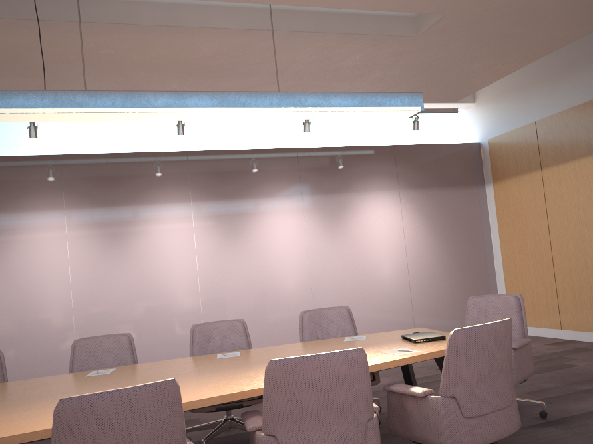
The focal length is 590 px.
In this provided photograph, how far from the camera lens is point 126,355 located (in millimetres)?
4816

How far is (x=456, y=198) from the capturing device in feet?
30.1

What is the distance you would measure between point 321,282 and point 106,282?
2879 mm

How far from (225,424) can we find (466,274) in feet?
18.0

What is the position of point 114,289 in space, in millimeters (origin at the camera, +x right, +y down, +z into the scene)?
(-2280, 846, 7421)

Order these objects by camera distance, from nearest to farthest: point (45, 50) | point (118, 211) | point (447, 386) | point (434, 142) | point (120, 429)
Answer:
1. point (120, 429)
2. point (447, 386)
3. point (45, 50)
4. point (118, 211)
5. point (434, 142)

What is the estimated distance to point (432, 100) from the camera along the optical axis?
675cm

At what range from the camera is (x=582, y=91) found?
7411mm

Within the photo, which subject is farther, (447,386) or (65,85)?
(65,85)

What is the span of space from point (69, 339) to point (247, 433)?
327 cm

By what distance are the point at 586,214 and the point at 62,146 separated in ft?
22.3

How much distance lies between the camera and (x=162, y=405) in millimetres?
2383

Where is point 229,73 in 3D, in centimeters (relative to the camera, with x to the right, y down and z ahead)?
(-59, -130, 520)

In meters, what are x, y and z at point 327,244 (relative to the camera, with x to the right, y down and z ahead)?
(0.45, 0.32, 8.40)

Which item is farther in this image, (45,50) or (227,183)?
(227,183)

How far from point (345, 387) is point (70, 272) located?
5486 mm

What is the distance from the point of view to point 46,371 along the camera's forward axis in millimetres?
7078

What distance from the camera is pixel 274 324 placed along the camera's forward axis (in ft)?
26.3

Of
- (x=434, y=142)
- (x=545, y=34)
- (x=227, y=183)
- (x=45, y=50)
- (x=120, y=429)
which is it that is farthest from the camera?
(x=434, y=142)

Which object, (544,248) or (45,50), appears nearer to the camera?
(45,50)

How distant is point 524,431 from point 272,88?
146 inches

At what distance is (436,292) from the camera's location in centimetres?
888

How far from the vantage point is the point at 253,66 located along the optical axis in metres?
5.07
